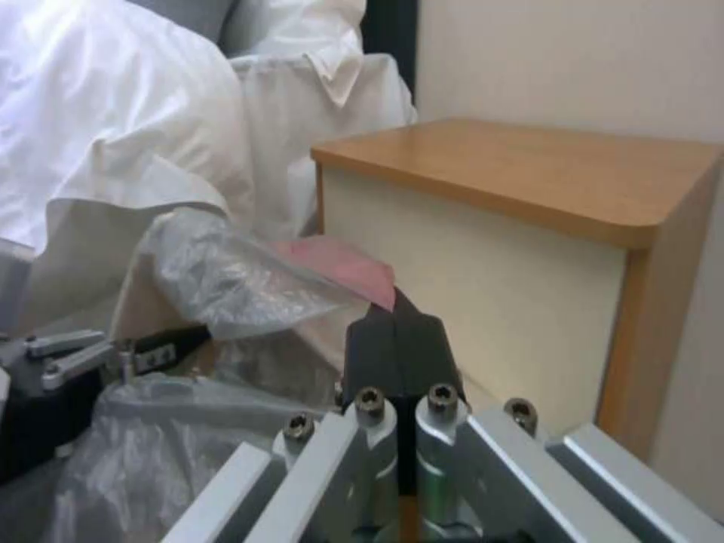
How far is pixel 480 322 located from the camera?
361 mm

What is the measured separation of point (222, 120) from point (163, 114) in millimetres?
74

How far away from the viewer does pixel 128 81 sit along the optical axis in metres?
0.37

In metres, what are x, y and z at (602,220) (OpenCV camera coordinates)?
(0.168, -0.028, 0.255)

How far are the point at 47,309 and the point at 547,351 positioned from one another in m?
0.51

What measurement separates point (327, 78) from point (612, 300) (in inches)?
20.46

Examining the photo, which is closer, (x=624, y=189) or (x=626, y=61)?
(x=624, y=189)

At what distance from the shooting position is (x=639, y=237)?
25.3cm

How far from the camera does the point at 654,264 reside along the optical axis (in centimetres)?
27.3

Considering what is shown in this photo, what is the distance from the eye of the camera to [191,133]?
1.290ft

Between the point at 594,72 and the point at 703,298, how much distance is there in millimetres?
278

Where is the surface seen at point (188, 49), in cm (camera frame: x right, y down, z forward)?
(-20.8, -20.0, 43.6)

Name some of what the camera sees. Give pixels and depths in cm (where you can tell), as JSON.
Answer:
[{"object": "table", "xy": [528, 173], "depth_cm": 35.4}, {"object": "garbage bag", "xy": [343, 264]}]

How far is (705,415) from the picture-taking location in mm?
522

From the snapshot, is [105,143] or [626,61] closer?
[105,143]

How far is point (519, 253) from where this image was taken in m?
0.31

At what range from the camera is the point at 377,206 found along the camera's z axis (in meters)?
0.45

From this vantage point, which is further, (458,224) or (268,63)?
(268,63)
